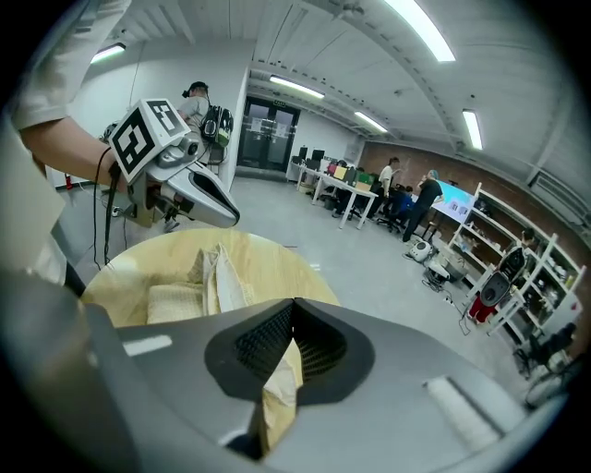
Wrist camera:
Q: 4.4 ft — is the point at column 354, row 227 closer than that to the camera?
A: nope
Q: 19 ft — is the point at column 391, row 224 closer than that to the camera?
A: yep
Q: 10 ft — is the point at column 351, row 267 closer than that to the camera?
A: yep
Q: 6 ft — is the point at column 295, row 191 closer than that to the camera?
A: nope
